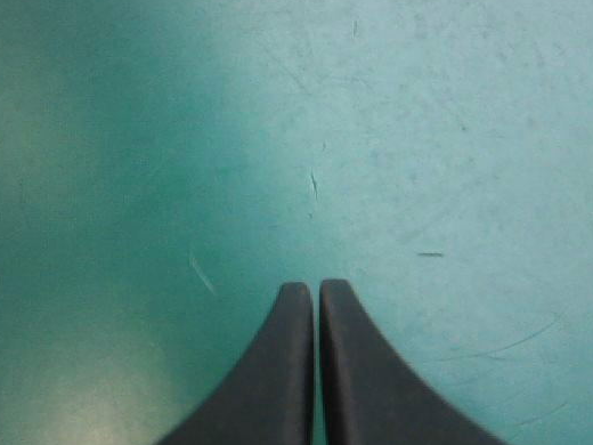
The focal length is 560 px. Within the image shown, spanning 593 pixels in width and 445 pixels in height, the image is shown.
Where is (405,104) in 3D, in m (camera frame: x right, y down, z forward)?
(0.044, -0.048, 0.225)

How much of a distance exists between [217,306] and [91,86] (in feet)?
0.341

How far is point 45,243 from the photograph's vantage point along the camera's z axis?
21.8 cm

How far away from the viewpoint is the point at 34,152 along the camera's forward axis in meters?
0.225

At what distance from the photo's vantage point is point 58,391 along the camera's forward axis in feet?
0.683

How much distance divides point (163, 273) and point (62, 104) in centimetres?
8.2

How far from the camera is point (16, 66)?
0.233m

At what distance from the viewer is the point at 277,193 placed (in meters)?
0.219

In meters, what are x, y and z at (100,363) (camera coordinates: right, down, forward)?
(-0.070, 0.050, 0.210)

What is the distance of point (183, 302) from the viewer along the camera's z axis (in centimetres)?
21.3

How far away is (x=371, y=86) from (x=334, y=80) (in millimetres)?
15

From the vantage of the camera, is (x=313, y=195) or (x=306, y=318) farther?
(x=313, y=195)

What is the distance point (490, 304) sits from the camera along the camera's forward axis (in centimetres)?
20.9

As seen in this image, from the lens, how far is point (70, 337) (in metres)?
0.212

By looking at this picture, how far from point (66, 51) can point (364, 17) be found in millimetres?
125

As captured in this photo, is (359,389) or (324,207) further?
(324,207)

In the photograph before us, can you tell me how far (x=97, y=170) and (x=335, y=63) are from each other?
4.13 inches

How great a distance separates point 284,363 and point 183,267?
135mm

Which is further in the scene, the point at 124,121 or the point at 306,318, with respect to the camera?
the point at 124,121

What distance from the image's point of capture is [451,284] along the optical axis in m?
0.211

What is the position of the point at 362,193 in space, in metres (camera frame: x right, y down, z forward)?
(0.026, -0.011, 0.218)
